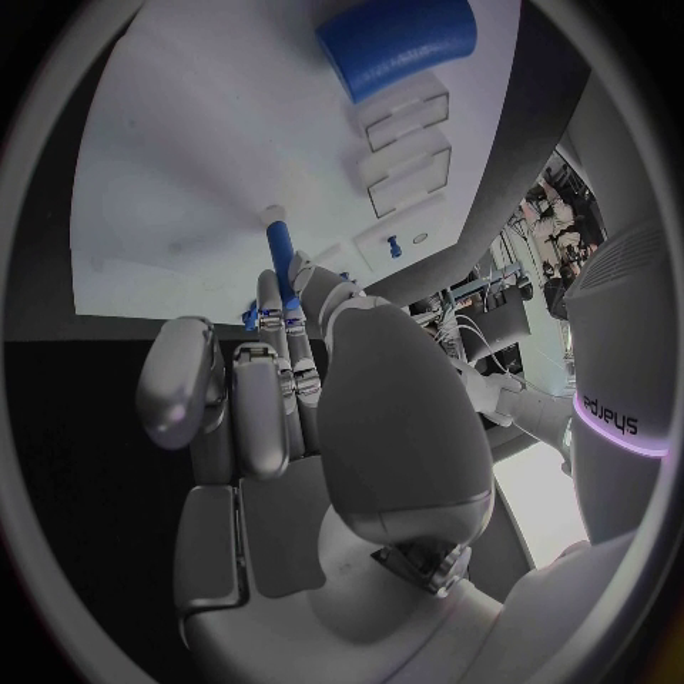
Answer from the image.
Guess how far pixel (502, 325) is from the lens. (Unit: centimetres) roughly 114.5 cm
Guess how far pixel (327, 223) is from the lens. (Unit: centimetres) roughly 16.8 cm
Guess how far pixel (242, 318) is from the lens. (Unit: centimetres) roughly 28.0 cm
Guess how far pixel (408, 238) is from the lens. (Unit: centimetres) roughly 22.9 cm
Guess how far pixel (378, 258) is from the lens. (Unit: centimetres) roughly 26.0 cm
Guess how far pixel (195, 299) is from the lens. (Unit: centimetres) roughly 18.9 cm
